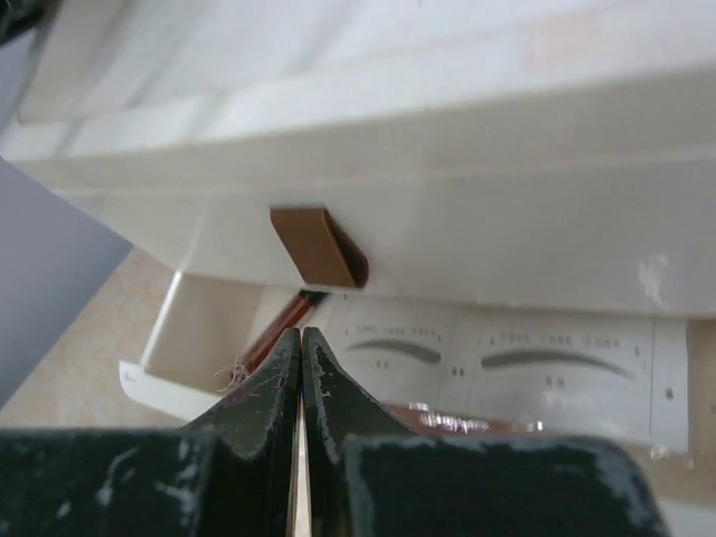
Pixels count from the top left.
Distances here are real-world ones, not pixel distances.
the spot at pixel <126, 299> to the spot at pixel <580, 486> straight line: 534 millimetres
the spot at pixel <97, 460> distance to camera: 31 millimetres
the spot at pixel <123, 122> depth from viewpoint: 146 millimetres
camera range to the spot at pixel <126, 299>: 497 millimetres
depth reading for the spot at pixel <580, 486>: 33 millimetres
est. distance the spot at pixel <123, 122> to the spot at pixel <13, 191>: 437 millimetres
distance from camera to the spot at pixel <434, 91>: 102 millimetres
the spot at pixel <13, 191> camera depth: 474 millimetres
